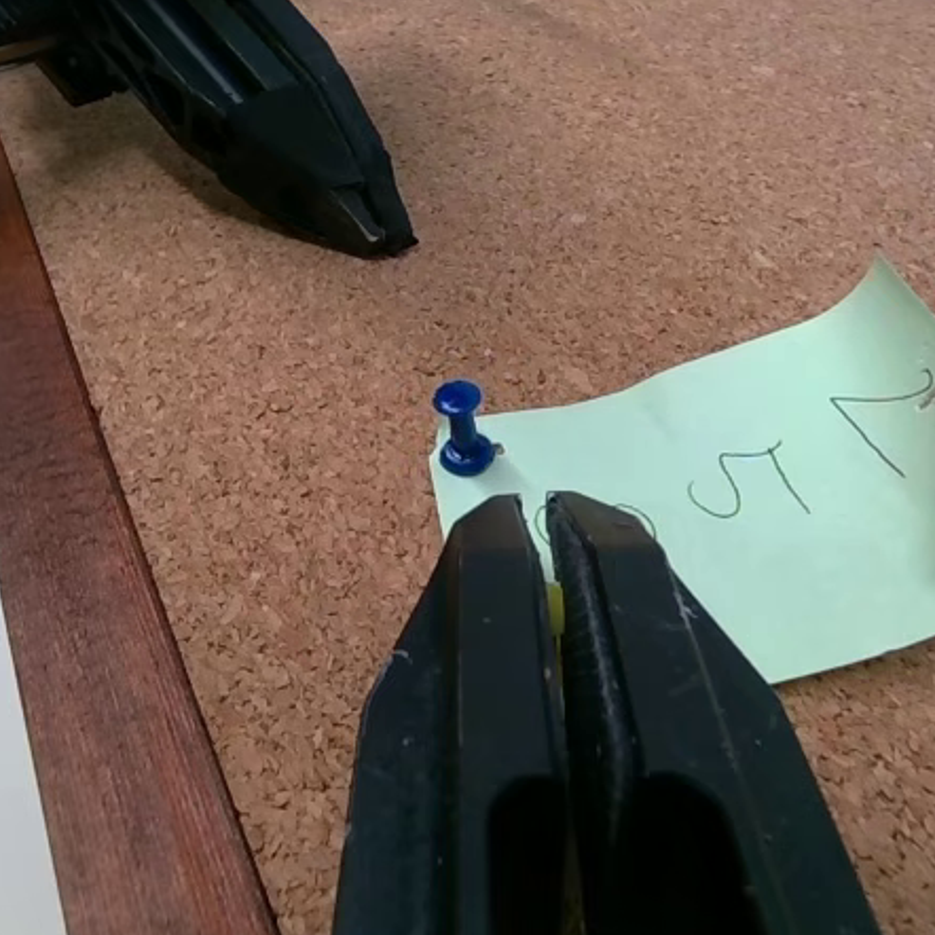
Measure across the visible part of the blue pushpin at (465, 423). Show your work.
Physical size ≈ 1.4 cm
Edge pixels: (459, 379), (472, 475)
Apparent size = √((472 − 459)² + (475 − 379)²) = 97 px
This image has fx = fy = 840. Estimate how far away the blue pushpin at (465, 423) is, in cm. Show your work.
Depth = focal length × physical size / apparent size = 840 × 1.4 / 97 = 12.1 cm
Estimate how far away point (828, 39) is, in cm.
22.4
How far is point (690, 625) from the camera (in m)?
0.07
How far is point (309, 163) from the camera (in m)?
0.15
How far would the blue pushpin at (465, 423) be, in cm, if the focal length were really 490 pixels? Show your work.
Depth = focal length × physical size / apparent size = 490 × 1.4 / 97 = 7.1 cm
